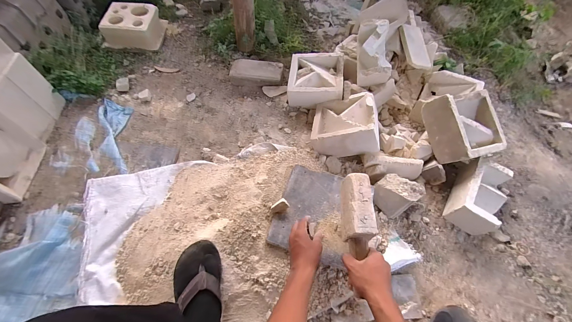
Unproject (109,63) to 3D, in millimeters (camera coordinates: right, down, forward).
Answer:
(-791, -437, 1075)

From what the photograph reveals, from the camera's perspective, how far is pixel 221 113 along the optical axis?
0.931 meters

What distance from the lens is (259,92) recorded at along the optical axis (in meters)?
0.988

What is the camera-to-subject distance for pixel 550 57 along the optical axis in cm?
140.8

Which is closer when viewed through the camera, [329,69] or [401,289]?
[401,289]

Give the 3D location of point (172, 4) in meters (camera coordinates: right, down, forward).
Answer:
(-0.644, -0.888, 1.367)

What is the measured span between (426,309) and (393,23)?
991 mm

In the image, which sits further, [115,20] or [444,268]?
[115,20]

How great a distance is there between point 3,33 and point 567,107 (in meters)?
2.505

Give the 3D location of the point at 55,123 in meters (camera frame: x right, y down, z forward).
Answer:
(-0.821, -0.132, 0.855)

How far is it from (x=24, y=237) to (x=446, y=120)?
48.28 inches

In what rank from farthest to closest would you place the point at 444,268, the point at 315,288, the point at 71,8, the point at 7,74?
the point at 71,8
the point at 7,74
the point at 444,268
the point at 315,288

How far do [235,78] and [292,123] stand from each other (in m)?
0.304

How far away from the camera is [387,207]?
703 millimetres

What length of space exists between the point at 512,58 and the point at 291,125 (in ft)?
3.388

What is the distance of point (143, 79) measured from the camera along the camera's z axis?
3.438 feet

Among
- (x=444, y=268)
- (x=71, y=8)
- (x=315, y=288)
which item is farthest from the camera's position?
(x=71, y=8)

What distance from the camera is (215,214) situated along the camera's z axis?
67.0cm

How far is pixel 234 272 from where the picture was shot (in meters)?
0.592

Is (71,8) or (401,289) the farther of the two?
(71,8)

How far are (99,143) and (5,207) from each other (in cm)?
28.6

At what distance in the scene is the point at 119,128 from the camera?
2.907ft

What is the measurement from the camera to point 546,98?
1315mm
